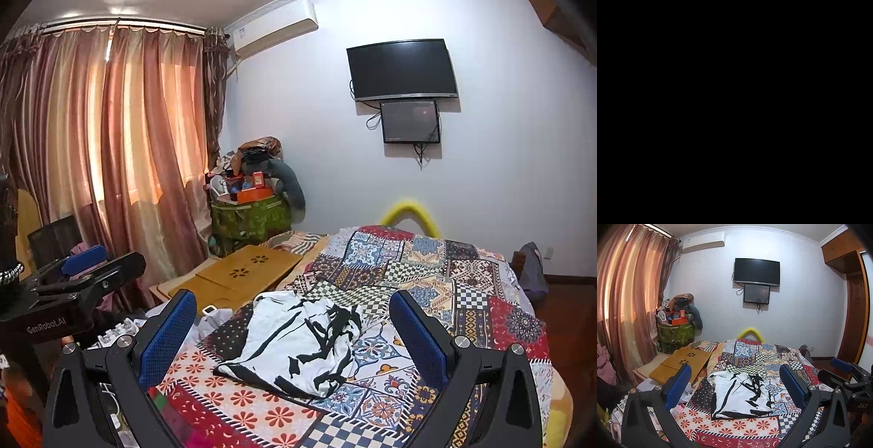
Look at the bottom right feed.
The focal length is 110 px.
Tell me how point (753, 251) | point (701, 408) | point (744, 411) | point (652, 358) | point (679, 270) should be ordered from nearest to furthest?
point (744, 411), point (701, 408), point (652, 358), point (753, 251), point (679, 270)

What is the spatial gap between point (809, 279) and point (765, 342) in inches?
56.86

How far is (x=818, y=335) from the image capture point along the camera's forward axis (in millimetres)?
1617

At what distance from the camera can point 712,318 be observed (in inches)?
70.31

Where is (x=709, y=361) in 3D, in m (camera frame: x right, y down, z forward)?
(-0.200, 0.209, 0.803)

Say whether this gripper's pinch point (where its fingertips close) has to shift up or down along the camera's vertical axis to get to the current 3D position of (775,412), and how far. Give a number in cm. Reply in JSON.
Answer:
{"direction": "down", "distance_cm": 23.3}

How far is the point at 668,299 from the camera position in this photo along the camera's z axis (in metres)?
1.746

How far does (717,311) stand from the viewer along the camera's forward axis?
1.743 meters

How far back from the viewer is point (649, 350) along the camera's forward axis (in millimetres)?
1211

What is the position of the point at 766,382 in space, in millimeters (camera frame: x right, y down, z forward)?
(162, 246, 492)

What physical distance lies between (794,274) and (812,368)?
1.604 meters

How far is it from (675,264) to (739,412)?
249.9 centimetres

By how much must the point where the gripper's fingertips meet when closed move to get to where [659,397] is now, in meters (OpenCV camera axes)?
(-0.058, 0.013, -0.075)

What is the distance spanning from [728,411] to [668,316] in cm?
175.0

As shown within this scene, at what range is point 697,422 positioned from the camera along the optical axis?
0.252 m

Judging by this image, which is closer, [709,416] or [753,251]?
[709,416]

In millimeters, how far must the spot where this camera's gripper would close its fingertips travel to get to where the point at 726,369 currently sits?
608

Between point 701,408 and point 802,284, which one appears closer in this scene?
point 701,408

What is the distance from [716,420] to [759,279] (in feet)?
5.599

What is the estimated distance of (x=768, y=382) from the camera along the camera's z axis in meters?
0.489

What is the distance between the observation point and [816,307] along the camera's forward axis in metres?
1.486

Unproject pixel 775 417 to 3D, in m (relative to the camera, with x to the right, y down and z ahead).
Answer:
(0.133, 0.270, 0.252)

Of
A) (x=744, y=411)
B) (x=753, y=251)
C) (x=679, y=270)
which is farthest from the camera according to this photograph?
(x=679, y=270)

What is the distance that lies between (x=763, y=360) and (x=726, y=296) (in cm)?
126.5

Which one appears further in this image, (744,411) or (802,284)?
(802,284)

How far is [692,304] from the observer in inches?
67.97

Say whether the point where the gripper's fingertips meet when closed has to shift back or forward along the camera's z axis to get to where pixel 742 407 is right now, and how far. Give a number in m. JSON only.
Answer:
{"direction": "forward", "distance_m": 0.179}
